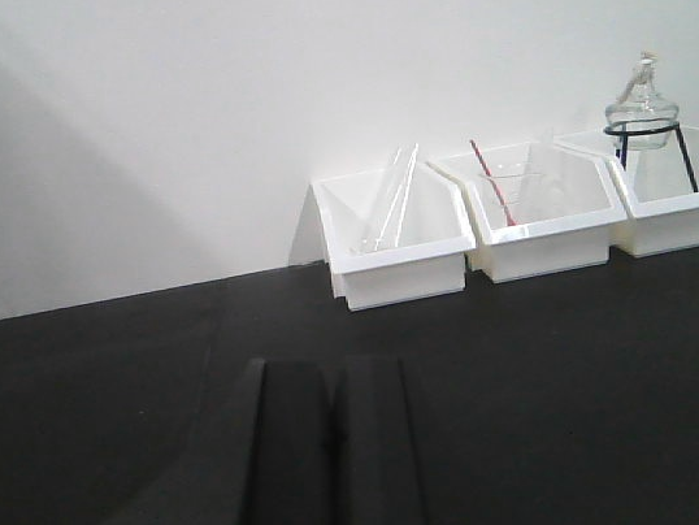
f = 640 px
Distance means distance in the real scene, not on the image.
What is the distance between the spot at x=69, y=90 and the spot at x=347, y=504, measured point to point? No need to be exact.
About 825 mm.
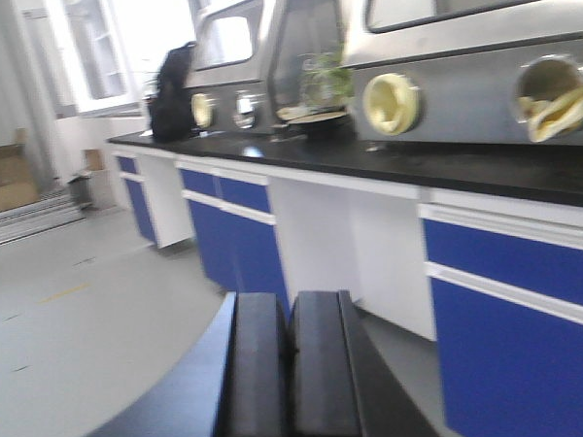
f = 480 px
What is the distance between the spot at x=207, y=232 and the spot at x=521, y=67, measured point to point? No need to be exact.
About 1551 mm.
